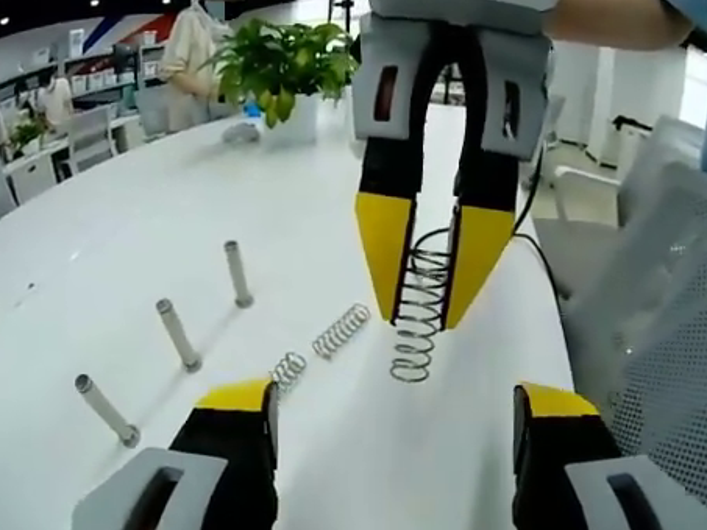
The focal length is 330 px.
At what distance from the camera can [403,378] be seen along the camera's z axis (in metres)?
0.21

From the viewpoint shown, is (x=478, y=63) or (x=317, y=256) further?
(x=317, y=256)

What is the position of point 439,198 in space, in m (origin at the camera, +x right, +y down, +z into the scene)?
(0.124, -0.096, 0.461)

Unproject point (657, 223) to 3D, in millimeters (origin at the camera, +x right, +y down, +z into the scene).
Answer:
(223, -25, 164)

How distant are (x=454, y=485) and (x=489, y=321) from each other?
14.0 centimetres

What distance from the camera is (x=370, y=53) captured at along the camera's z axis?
115 millimetres

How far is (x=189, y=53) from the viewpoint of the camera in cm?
111.0

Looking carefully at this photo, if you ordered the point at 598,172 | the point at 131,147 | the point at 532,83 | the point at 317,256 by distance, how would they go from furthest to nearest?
the point at 598,172
the point at 131,147
the point at 317,256
the point at 532,83

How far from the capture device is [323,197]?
47.1 cm

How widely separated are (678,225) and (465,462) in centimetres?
21.7

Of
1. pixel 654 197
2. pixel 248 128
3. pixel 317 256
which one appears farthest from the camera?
pixel 248 128

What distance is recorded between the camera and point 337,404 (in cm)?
19.2

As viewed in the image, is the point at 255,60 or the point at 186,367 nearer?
the point at 186,367

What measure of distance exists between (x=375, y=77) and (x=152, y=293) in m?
0.29

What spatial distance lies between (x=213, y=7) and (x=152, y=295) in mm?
1605

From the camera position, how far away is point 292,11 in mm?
4408

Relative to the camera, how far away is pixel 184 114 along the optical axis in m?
1.25

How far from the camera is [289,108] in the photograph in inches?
26.32

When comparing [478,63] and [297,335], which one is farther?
[297,335]

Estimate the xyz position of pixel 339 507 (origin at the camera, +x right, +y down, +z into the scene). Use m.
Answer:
(-0.012, 0.124, 0.135)

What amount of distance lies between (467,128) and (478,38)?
4.3 centimetres

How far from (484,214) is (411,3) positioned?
9.1cm

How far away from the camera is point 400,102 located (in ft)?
0.37
